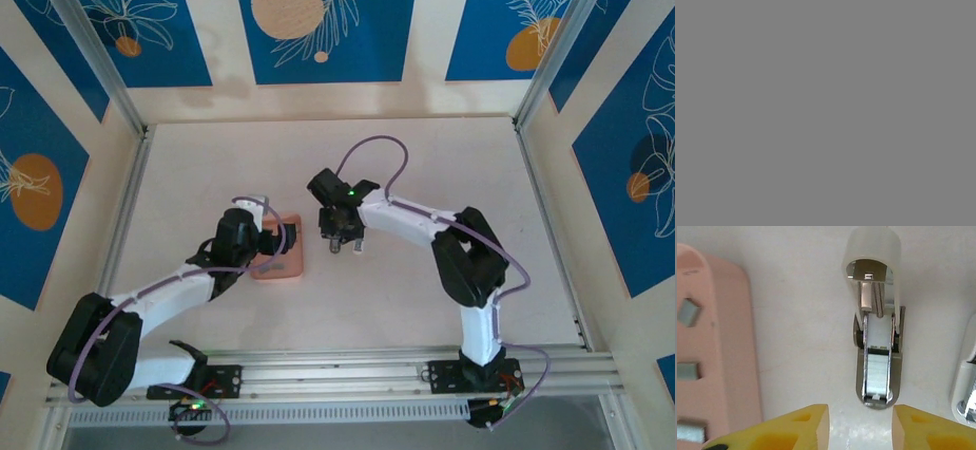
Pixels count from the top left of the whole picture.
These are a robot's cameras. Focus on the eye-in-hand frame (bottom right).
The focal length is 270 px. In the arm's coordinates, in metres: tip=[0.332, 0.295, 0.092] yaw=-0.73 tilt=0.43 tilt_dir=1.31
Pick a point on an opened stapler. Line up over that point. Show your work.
Opened stapler: at (877, 364)
Where the gripper would land: (881, 372)
Offset right in the picture ~ -0.003 m
Offset up in the picture ~ 0.005 m
Picture right, in the arm's axes = (cos(yaw), sin(yaw)) = (cos(-0.73), sin(-0.73)) = (0.745, -0.667)
Picture up, in the arm's axes = (-sin(yaw), cos(yaw)) = (0.667, 0.745)
Move = offset right * picture right + offset up * picture up = -0.003 * (0.745, -0.667) + 0.005 * (0.667, 0.745) = (0.001, 0.006) m
Goal = tip + move = (0.332, 0.295) + (0.001, 0.006) = (0.333, 0.301) m
Distance to move = sqrt(0.001**2 + 0.006**2) = 0.006 m
Lined up to begin with (within 0.02 m)? 0.006 < 0.02, so yes
